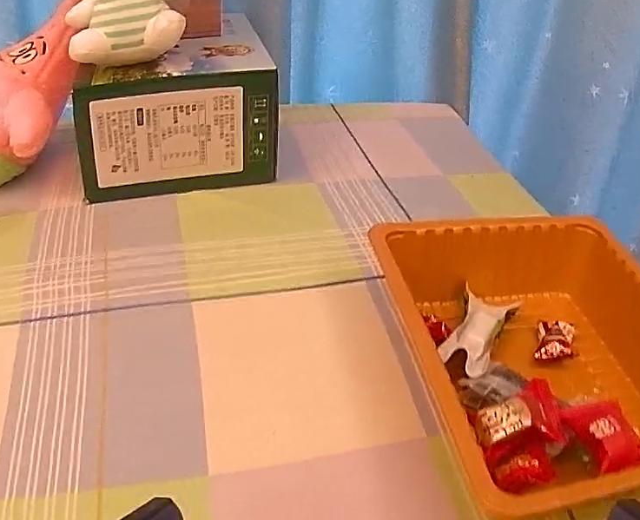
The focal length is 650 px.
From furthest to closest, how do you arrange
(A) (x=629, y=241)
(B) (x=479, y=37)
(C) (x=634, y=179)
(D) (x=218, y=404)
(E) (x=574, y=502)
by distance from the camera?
(A) (x=629, y=241) → (C) (x=634, y=179) → (B) (x=479, y=37) → (D) (x=218, y=404) → (E) (x=574, y=502)

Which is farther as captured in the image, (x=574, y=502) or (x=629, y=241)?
(x=629, y=241)

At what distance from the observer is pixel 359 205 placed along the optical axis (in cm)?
66.2

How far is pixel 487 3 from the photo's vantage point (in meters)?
0.874

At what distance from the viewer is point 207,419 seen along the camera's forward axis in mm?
428

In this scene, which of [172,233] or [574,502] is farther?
[172,233]

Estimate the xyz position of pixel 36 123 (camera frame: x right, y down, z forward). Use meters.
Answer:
(-0.295, -0.148, 0.623)

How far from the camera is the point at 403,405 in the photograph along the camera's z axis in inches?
17.51

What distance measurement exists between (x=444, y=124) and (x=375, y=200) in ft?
0.810

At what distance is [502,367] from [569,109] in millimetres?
648

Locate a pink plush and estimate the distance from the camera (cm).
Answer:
(6,120), 62.3 cm

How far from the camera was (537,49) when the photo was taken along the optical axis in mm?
936

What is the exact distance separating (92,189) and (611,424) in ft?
1.733

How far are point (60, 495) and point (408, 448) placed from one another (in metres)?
0.231

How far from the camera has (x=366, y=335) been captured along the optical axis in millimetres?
503

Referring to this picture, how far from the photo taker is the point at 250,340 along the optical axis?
1.617ft

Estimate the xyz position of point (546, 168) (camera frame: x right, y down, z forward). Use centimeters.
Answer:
(37.0, -15.8, 102.4)

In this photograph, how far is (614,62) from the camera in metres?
0.869

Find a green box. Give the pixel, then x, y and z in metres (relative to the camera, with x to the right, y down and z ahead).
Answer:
(175, 146), at (-0.146, -0.116, 0.640)

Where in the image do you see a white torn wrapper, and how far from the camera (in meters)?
(479, 332), 0.470 meters
